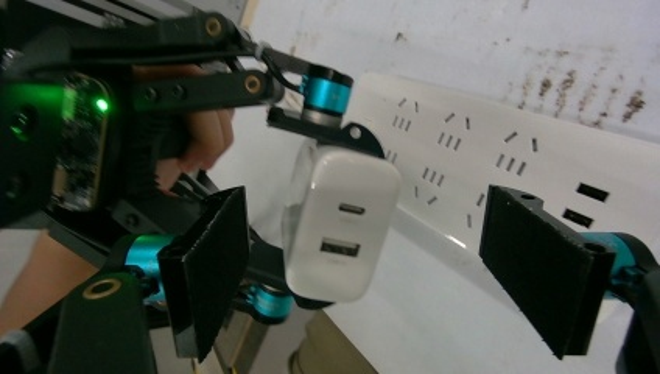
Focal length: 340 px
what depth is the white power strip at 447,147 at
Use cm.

22.0

